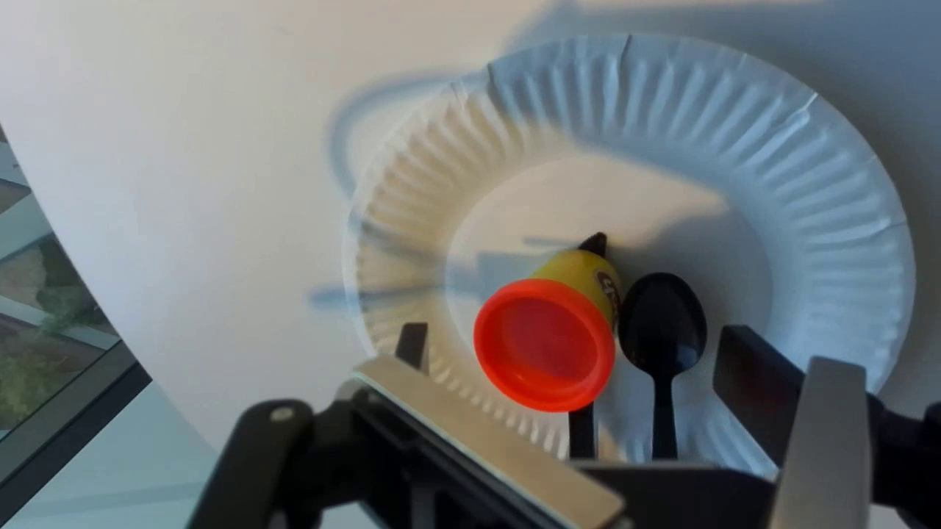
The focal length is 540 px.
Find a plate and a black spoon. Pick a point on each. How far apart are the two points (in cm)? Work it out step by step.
Plate: pixel (645, 138), depth ≈ 19.6 cm
Black spoon: pixel (662, 322), depth ≈ 22.6 cm
Offset in the image plane ≈ 7.2 cm
Depth offset = 22.6 - 19.6 = 3.0 cm
Straight-line distance = sqrt(offset in the image plane^2 + depth offset^2) = sqrt(7.2^2 + 3.0^2) = 7.8 cm
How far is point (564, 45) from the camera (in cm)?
18.0
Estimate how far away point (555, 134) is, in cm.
20.2
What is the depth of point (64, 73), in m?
0.248
